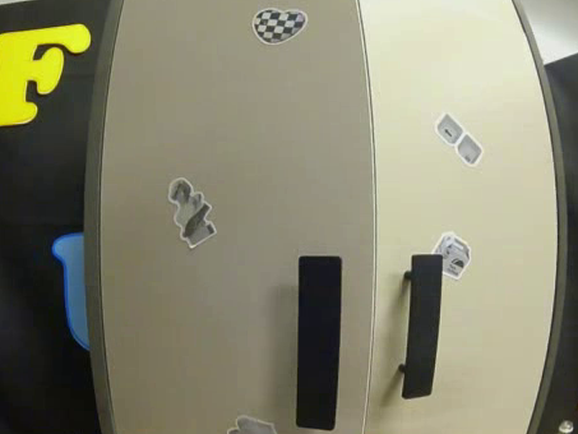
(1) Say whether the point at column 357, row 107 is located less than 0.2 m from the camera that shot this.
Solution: no
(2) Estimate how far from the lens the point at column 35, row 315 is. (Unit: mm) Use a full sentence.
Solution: In camera coordinates, the point at column 35, row 315 has a depth of 797 mm.
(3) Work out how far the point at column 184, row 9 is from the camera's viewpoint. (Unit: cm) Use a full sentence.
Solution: Measured from the camera, the point at column 184, row 9 is 38.4 cm away.
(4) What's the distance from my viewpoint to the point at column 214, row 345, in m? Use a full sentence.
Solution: The point at column 214, row 345 appears at a camera distance of 0.341 m.
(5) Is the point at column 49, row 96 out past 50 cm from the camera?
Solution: yes
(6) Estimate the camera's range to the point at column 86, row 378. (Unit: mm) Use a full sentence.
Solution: The estimated depth of the point at column 86, row 378 from the camera is 816 mm.
